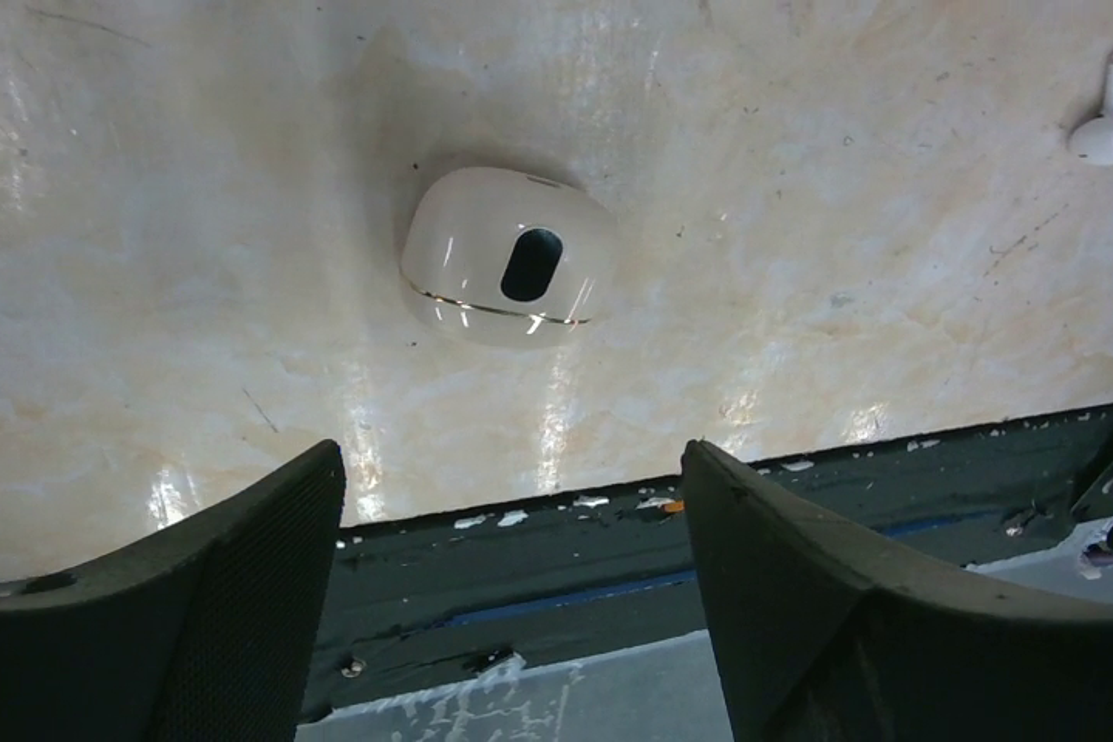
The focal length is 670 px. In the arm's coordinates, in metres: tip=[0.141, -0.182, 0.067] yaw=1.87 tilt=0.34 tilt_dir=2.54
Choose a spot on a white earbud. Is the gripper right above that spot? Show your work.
White earbud: pixel (1106, 142)
Going straight down, the gripper lands at: (460, 320)
Error right in the image ~ 0.193 m
Error up in the image ~ 0.041 m
Image right, in the arm's axes = (cos(yaw), sin(yaw)) = (cos(1.87), sin(1.87)) = (-0.295, 0.956)
Image up, in the arm's axes = (-sin(yaw), cos(yaw)) = (-0.956, -0.295)
Move = error right * image right + error up * image up = 0.193 * (-0.295, 0.956) + 0.041 * (-0.956, -0.295) = (-0.096, 0.172) m
Goal = tip + move = (0.141, -0.182) + (-0.096, 0.172) = (0.045, -0.010) m
Length of the move = sqrt((-0.096)**2 + 0.172**2) = 0.197 m
Lined up (within 0.02 m)? 0.197 >= 0.02, so no
